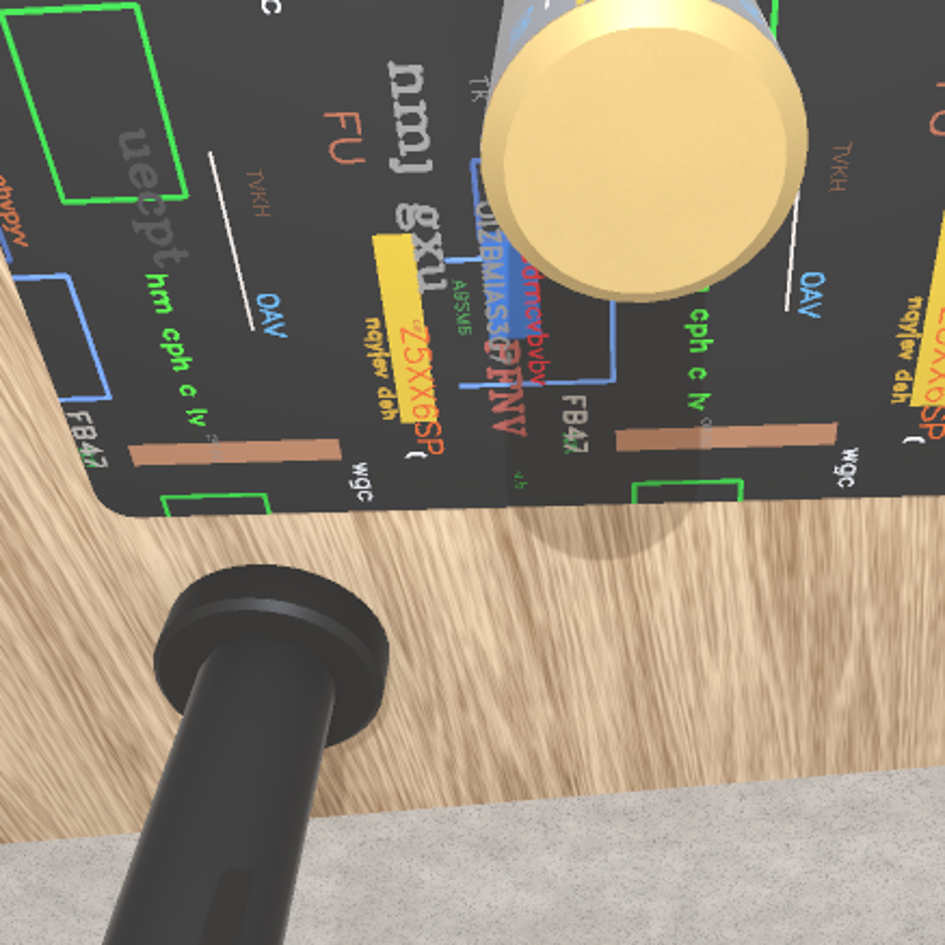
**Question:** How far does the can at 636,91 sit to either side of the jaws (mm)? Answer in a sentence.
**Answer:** The side offset from the fingertips to the can at 636,91 works out to 27 mm right.

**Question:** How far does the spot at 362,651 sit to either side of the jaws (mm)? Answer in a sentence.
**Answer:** The side offset from the fingertips to the spot at 362,651 works out to 52 mm left.

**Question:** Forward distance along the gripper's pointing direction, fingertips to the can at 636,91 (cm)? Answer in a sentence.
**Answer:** For the fingertips to be even with the can at 636,91, the arm must advance 9.8 cm.

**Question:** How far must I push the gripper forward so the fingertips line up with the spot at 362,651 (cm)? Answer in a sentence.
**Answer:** The along-axis distance from the fingertips to the spot at 362,651 works out to 22.0 cm.

